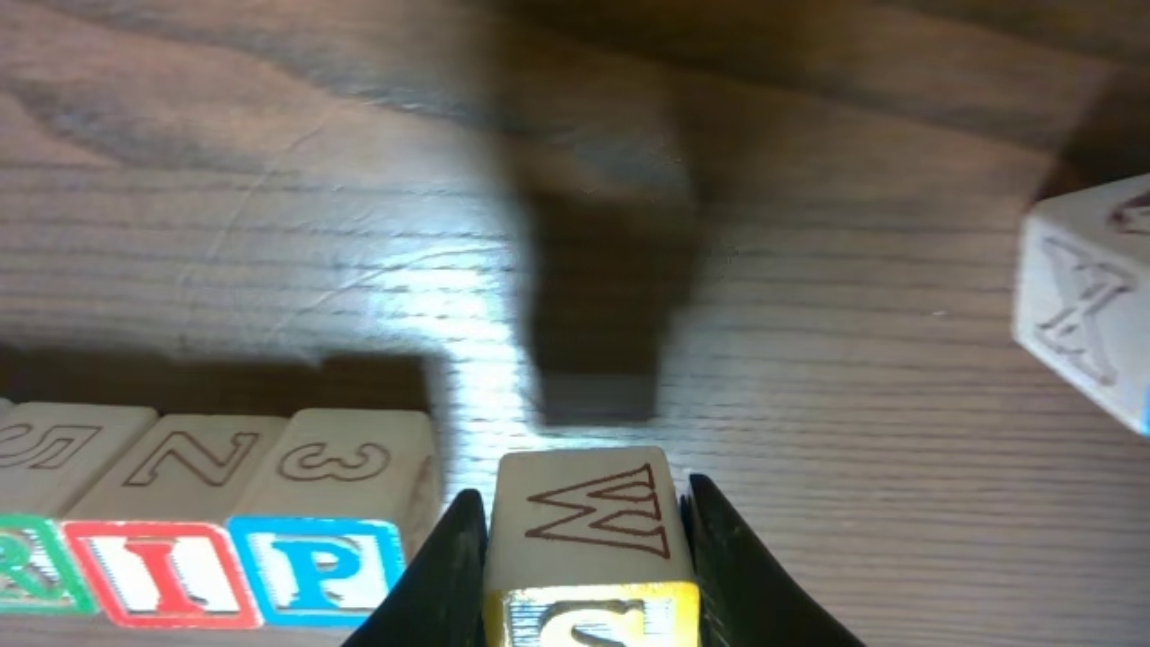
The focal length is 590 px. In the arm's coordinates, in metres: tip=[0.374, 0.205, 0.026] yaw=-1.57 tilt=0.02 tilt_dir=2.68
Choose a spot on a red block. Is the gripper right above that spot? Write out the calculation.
Red block: at (162, 567)
Where the gripper would land: (568, 534)
Offset right in the picture ≈ -0.075 m
Offset up in the picture ≈ -0.014 m
Picture right, in the arm's axes = (cos(yaw), sin(yaw)) = (cos(-1.57), sin(-1.57)) = (0.001, -1.000)
Picture up, in the arm's axes = (-sin(yaw), cos(yaw)) = (1.000, 0.001)
Move = offset right × picture right + offset up × picture up = -0.075 × (0.001, -1.000) + (-0.014) × (1.000, 0.001) = (-0.014, 0.075) m
Target = tip + move = (0.374, 0.205) + (-0.014, 0.075) = (0.360, 0.280) m
Distance to move = √((-0.014)² + 0.075²) = 0.076 m
Lined up (within 0.02 m)? 0.076 ≥ 0.02, so no
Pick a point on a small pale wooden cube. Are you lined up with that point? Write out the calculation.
Small pale wooden cube: at (1084, 266)
Where the gripper would land: (568, 534)
Offset right in the picture ≈ 0.082 m
Offset up in the picture ≈ 0.041 m
Picture right, in the arm's axes = (cos(yaw), sin(yaw)) = (cos(-1.57), sin(-1.57)) = (0.001, -1.000)
Picture up, in the arm's axes = (-sin(yaw), cos(yaw)) = (1.000, 0.001)
Move = offset right × picture right + offset up × picture up = 0.082 × (0.001, -1.000) + 0.041 × (1.000, 0.001) = (0.041, -0.082) m
Target = tip + move = (0.374, 0.205) + (0.041, -0.082) = (0.415, 0.123) m
Distance to move = √(0.041² + (-0.082)²) = 0.092 m
Lined up (within 0.02 m)? 0.092 ≥ 0.02, so no
